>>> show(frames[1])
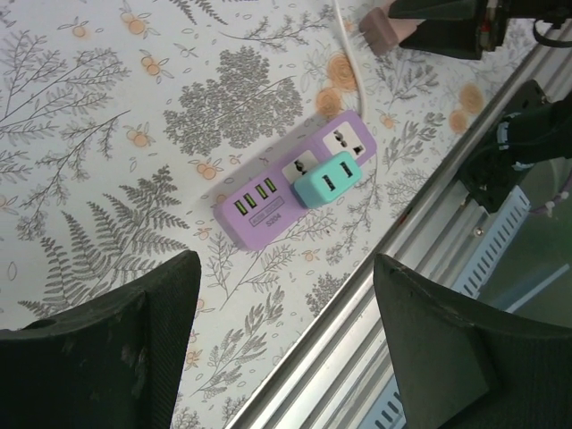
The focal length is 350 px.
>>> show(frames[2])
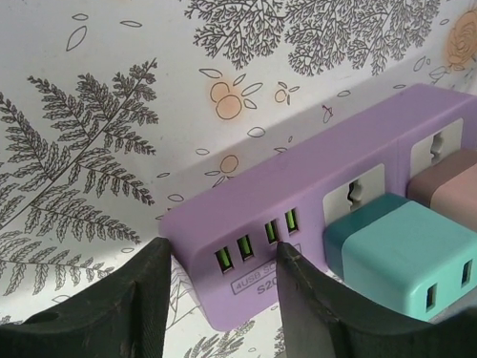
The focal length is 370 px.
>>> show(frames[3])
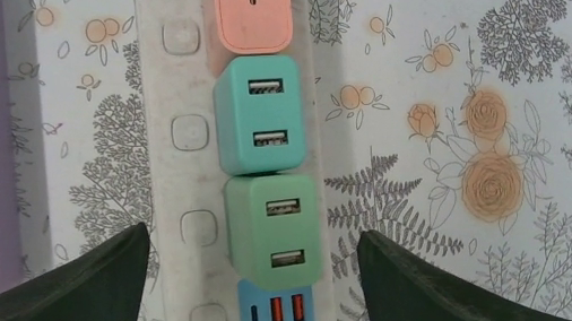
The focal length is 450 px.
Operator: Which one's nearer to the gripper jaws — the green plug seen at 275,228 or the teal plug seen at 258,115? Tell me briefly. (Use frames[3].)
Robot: Pretty sure it's the green plug.
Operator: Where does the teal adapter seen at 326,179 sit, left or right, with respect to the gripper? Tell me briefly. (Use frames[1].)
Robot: Hmm, right.
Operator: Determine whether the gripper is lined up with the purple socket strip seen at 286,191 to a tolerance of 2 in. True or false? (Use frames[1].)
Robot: false
